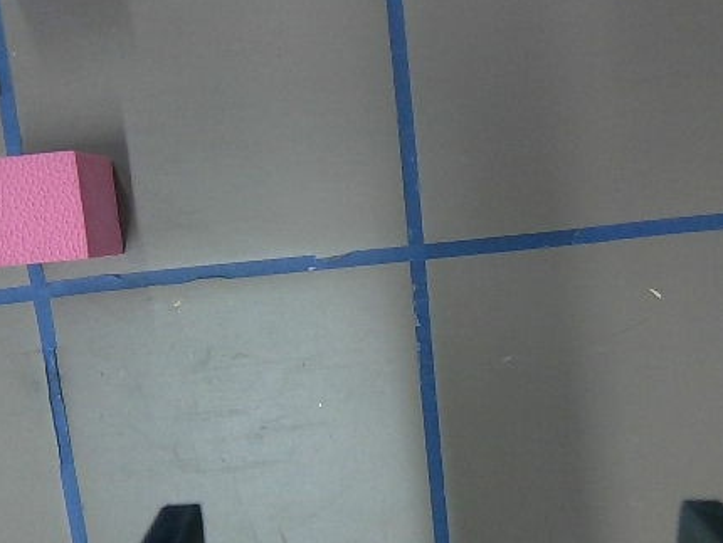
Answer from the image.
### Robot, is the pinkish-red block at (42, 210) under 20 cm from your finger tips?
no

